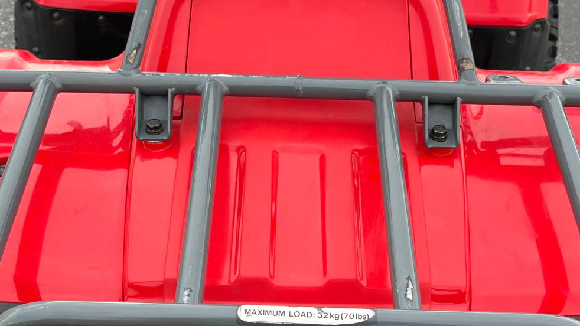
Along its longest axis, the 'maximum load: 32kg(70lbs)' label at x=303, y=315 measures 4 in.
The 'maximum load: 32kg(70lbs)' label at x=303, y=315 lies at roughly 38 in from the camera.
